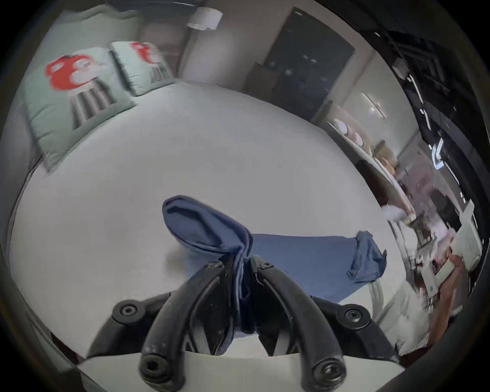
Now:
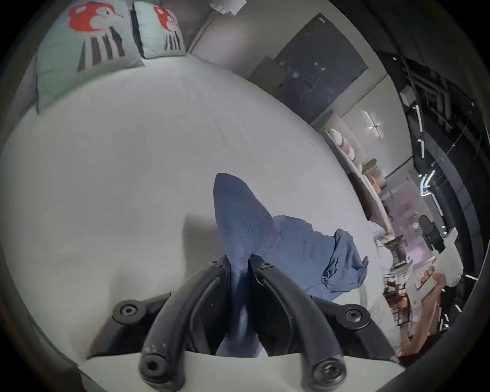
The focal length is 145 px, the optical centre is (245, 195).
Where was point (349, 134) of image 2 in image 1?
[352, 121]
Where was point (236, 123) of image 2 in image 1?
[229, 145]
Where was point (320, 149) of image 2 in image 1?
[323, 146]
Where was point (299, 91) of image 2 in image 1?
[294, 88]
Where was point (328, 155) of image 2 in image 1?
[332, 149]
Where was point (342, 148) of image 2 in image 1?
[348, 136]
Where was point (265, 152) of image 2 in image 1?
[260, 168]
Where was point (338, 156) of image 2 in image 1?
[344, 146]
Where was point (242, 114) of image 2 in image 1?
[234, 132]
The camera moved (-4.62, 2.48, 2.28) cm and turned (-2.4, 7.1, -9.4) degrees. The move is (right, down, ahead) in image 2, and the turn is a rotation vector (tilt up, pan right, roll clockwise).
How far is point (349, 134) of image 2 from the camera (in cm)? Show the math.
Same point in image 1: (352, 121)
Lens distortion: too large to triangulate
Depth by eye ≈ 255.6 cm
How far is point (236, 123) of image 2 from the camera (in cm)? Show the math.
Same point in image 1: (229, 145)
Lens distortion: too large to triangulate
Depth by eye ≈ 37.0 cm
